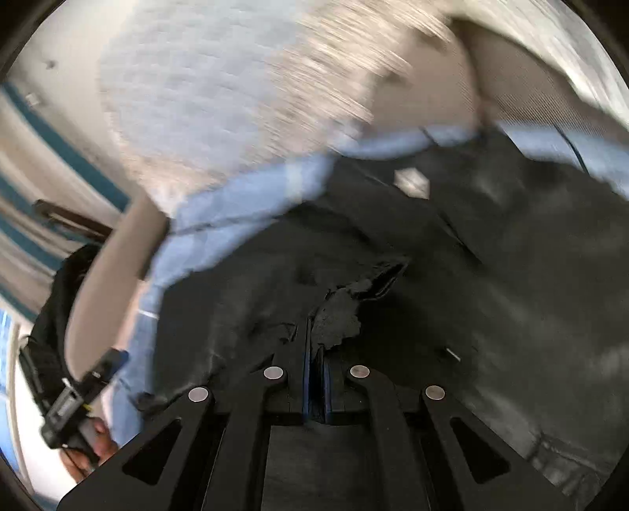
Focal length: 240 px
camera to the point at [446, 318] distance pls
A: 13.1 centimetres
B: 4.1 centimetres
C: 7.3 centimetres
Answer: A
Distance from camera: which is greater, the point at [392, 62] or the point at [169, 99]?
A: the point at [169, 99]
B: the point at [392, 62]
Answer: A
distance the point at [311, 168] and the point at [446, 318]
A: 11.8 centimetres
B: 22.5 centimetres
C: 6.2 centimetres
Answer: B
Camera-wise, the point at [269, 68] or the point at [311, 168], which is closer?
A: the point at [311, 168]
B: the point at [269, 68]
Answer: B
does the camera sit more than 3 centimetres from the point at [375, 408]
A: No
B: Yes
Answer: B
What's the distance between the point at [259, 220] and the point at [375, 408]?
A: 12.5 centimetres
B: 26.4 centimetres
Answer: B
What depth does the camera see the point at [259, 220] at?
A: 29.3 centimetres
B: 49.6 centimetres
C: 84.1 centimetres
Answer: A
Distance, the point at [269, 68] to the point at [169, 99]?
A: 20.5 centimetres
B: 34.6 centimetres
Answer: A
